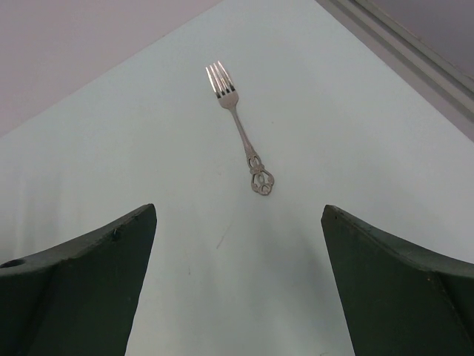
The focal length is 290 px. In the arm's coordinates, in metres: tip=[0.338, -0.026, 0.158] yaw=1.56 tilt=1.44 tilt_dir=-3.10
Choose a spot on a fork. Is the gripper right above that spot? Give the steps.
Fork: at (241, 133)
Going straight down, the gripper lands at: (294, 272)
Offset right in the picture ≈ -0.047 m
Offset up in the picture ≈ 0.164 m
Picture right, in the arm's axes = (cos(yaw), sin(yaw)) = (cos(1.56), sin(1.56)) = (0.011, 1.000)
Picture up, in the arm's axes = (-sin(yaw), cos(yaw)) = (-1.000, 0.011)
Move = offset right × picture right + offset up × picture up = -0.047 × (0.011, 1.000) + 0.164 × (-1.000, 0.011) = (-0.165, -0.045) m
Goal = tip + move = (0.338, -0.026) + (-0.165, -0.045) = (0.173, -0.071) m
Distance to move = √((-0.165)² + (-0.045)²) = 0.171 m
Lined up (within 0.02 m)? 0.171 ≥ 0.02, so no
